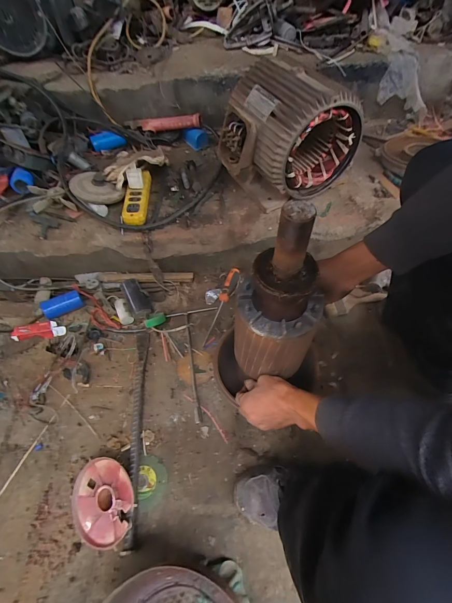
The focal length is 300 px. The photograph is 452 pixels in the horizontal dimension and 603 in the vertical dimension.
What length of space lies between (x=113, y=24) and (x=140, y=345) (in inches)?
49.85

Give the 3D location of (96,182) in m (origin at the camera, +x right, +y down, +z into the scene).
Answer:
(-0.364, -0.334, 0.854)

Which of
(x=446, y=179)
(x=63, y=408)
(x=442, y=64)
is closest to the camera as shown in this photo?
(x=446, y=179)

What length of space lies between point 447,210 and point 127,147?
1.029m

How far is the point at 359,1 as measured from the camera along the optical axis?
1007 mm

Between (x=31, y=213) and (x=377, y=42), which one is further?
(x=377, y=42)

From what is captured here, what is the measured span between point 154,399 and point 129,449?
0.116 meters

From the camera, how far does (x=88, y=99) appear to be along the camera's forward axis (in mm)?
1046

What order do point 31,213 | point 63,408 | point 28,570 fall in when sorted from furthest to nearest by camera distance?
point 31,213, point 63,408, point 28,570

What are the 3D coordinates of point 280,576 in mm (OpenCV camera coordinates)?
(96, 481, 530)

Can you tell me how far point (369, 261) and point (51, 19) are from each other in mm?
1420

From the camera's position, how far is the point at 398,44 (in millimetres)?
997

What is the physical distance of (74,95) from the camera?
1.049m

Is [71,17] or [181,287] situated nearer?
[181,287]

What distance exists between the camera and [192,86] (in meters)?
1.026

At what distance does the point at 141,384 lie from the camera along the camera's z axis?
0.716 metres

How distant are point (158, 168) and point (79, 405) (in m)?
0.686

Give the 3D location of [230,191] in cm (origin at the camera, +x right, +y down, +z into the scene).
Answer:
(1.5, -32.7, 89.9)

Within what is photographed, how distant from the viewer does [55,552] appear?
55.5 cm

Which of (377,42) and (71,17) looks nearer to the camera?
(377,42)

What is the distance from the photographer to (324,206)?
2.828ft

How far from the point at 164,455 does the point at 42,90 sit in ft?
4.109

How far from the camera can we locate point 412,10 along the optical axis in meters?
1.012
